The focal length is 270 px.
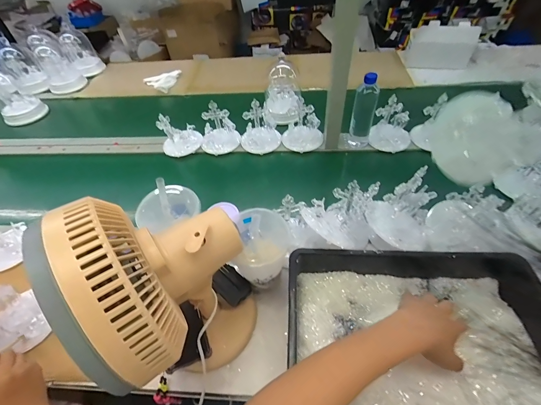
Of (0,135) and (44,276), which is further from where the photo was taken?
(0,135)

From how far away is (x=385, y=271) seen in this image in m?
0.54

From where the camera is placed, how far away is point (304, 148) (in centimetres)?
84.6

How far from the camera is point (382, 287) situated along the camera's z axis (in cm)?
53.0

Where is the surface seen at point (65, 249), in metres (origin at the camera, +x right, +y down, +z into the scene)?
(-0.185, 0.042, 0.244)

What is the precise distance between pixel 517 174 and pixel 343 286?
466 mm

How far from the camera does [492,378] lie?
41.6cm

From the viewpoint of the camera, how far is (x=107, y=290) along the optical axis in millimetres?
239

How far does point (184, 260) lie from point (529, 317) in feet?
1.88

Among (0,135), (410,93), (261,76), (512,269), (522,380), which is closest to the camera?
(522,380)

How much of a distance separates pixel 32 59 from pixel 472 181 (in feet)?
5.54

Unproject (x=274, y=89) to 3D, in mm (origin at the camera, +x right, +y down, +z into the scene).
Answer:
(14, -386, 921)

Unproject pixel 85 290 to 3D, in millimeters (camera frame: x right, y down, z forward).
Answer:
(-159, 76, 233)

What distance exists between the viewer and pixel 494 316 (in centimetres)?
47.3

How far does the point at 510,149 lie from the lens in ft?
1.26

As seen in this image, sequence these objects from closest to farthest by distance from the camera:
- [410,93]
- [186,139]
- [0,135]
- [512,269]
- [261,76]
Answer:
[512,269]
[186,139]
[410,93]
[261,76]
[0,135]

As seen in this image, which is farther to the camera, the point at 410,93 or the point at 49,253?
the point at 410,93

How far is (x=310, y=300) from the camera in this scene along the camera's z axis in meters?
0.51

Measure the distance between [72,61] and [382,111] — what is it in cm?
139.7

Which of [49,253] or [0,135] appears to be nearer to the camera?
[49,253]

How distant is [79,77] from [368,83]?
1318 mm

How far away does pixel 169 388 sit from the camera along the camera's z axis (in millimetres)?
461

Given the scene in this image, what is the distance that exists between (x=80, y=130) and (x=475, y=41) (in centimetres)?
176.2
